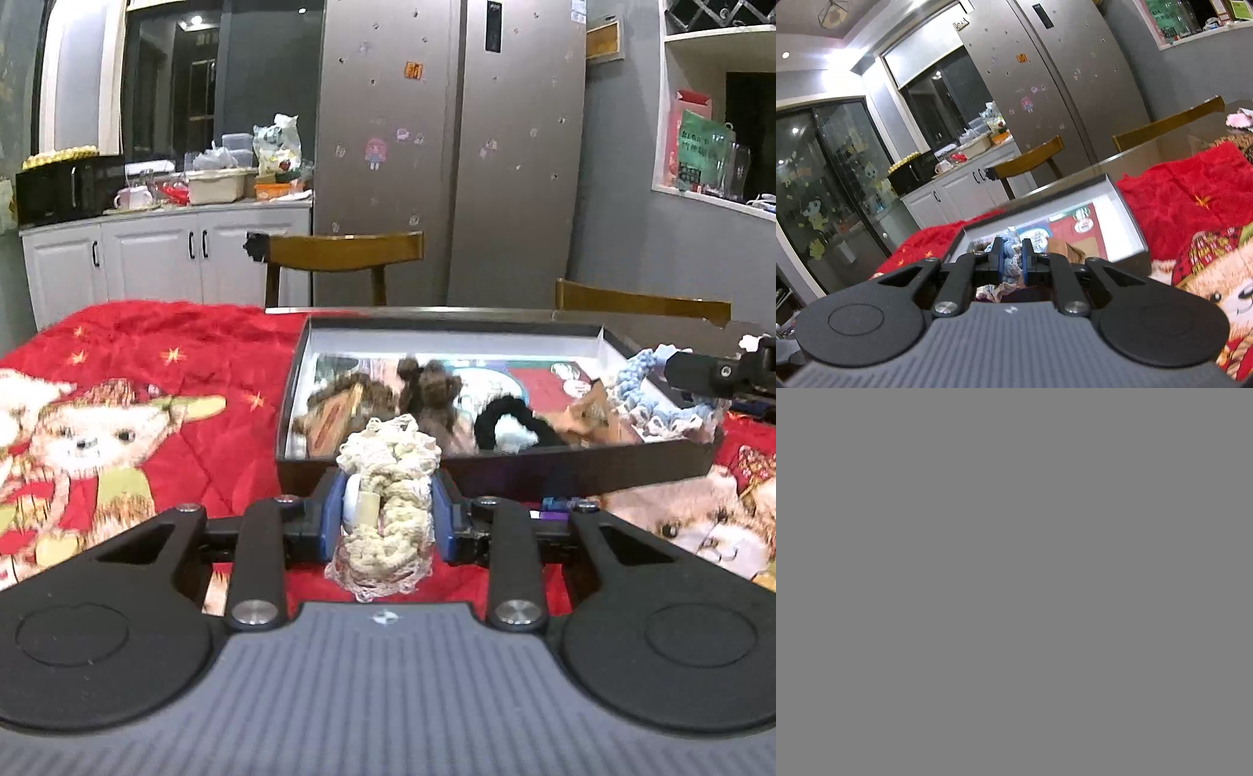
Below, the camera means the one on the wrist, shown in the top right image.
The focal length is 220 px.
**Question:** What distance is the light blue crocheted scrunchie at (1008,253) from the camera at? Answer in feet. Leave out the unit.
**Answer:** 0.4

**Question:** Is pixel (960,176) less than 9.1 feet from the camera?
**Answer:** Yes.

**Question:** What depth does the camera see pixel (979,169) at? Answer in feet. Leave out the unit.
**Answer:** 6.4

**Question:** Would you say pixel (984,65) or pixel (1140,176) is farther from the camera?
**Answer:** pixel (984,65)

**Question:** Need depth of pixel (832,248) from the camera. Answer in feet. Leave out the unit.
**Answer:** 4.4

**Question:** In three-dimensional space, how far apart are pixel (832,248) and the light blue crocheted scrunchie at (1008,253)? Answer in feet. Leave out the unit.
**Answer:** 6.4

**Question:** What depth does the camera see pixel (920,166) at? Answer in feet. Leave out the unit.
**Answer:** 6.7

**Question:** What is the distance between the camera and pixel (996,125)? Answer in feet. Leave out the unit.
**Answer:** 6.5

